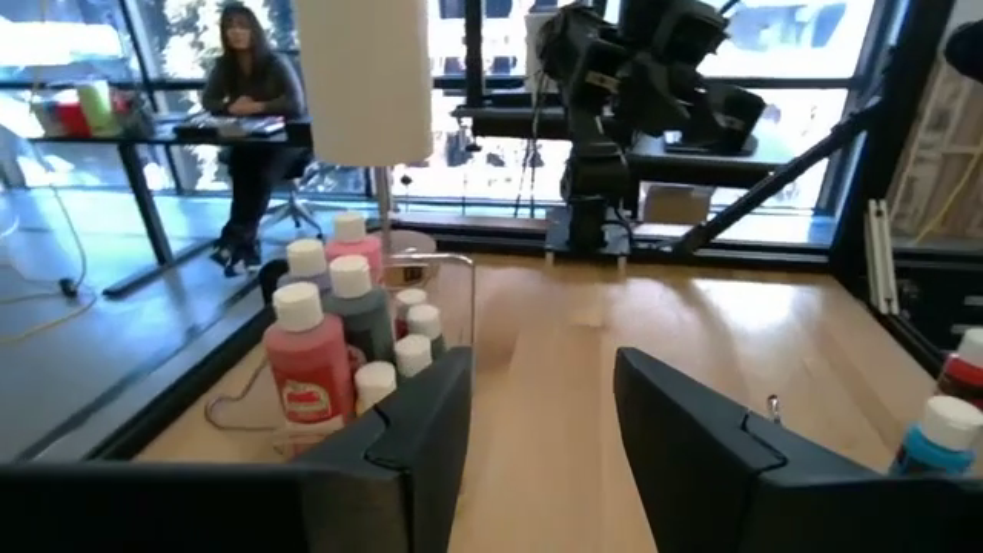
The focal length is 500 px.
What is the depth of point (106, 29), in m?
3.31
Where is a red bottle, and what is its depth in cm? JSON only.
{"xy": [960, 381], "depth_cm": 38.8}
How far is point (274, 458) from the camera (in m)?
0.41
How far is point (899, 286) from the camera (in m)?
0.68
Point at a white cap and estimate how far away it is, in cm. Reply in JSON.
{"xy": [298, 297], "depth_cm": 31.0}
